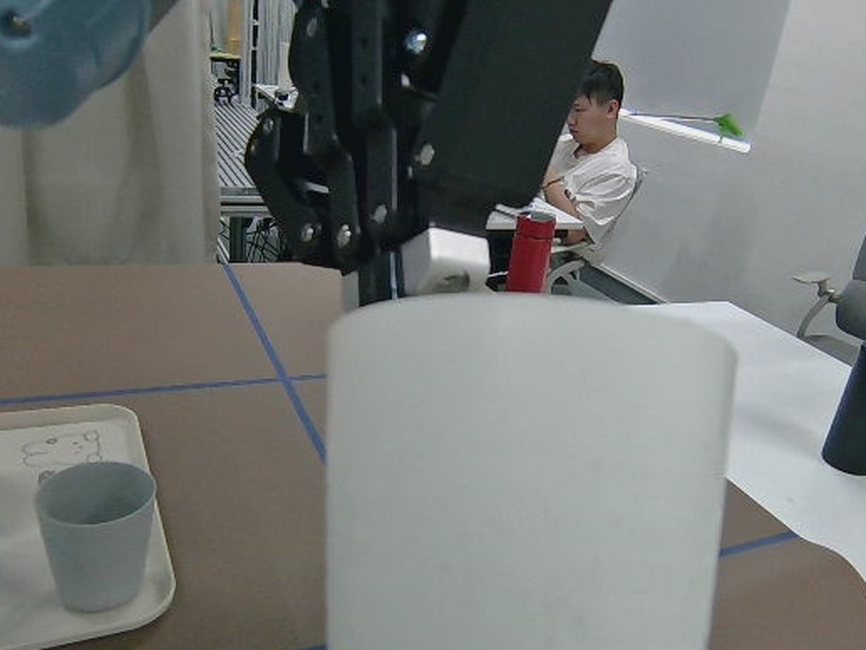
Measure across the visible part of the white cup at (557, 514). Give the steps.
Physical size ≈ 7.6 cm
Edge pixels: (325, 514), (722, 514)
Size in pixels = 722 - 325 = 397 px
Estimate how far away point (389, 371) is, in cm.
13.8
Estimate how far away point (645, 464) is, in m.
0.134
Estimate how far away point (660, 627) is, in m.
0.136
